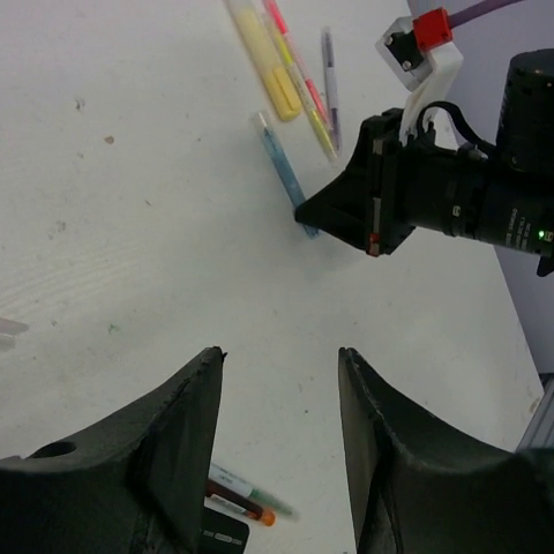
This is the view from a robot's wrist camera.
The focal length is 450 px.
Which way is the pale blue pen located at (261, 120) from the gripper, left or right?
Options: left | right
left
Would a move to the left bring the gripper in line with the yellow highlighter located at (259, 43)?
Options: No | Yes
Yes
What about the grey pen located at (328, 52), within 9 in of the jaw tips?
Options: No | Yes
No
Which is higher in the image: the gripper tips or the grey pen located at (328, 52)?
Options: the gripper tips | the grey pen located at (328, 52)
the grey pen located at (328, 52)
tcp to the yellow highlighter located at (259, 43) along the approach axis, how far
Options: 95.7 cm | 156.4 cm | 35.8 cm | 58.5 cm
35.8 cm
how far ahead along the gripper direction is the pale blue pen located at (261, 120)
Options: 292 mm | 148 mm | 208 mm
292 mm
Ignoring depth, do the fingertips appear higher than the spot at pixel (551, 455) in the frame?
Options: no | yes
yes
